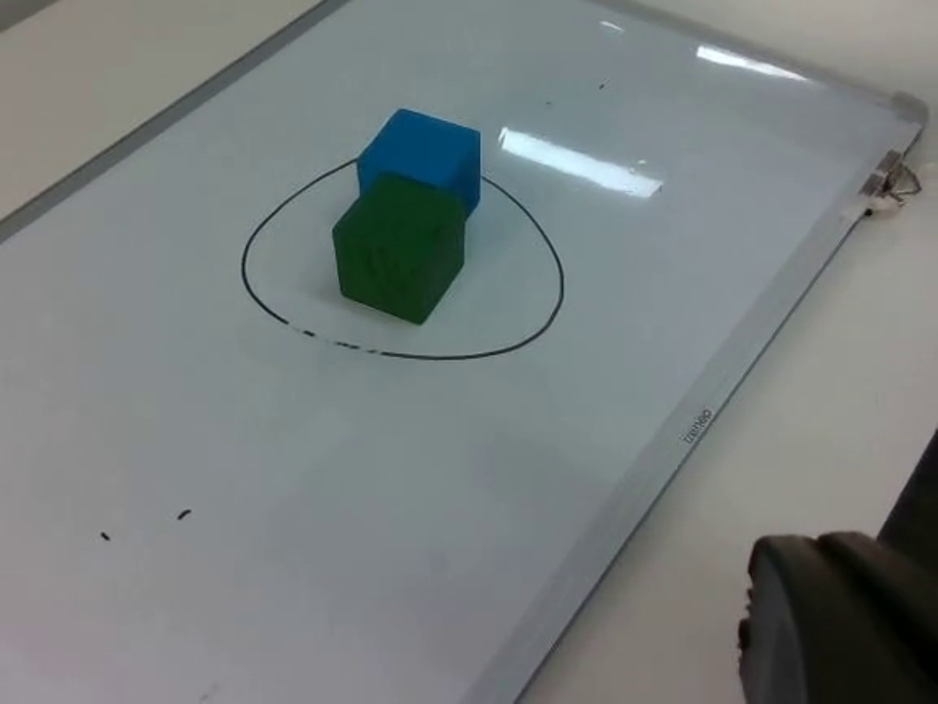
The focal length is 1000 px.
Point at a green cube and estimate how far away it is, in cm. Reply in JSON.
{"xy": [401, 235], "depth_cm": 47.8}
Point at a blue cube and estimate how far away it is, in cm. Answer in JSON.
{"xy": [422, 149], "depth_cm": 51.8}
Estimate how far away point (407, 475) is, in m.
0.451
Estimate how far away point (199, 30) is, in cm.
71.0
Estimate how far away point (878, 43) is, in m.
0.657
